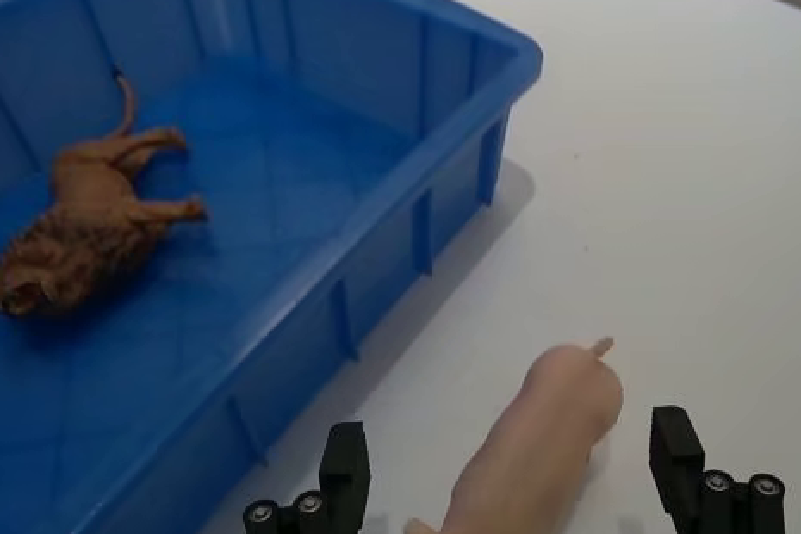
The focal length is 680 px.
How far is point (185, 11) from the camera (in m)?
0.306
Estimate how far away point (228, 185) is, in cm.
28.6
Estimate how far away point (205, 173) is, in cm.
28.9
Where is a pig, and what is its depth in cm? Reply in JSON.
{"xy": [534, 457], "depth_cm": 17.9}
